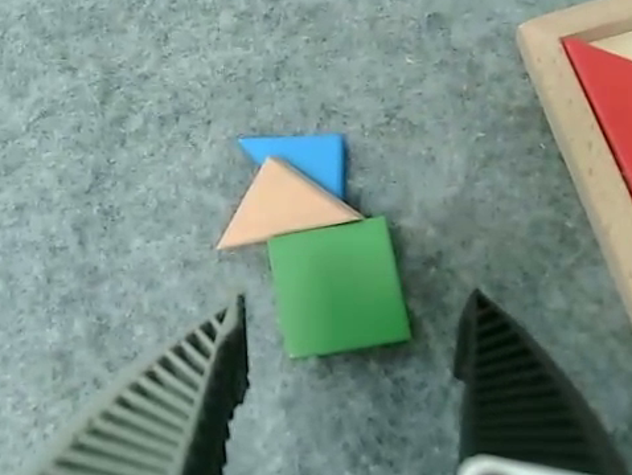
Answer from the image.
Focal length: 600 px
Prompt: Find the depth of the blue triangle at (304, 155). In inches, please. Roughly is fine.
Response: About 7in

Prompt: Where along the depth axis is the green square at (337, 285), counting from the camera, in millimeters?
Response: About 152mm

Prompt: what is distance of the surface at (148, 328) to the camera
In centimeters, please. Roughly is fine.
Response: About 17cm

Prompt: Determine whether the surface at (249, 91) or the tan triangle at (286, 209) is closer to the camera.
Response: The tan triangle at (286, 209)

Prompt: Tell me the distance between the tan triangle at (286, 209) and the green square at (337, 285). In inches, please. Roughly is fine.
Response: About 1in

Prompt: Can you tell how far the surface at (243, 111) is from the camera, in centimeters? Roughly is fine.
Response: About 19cm

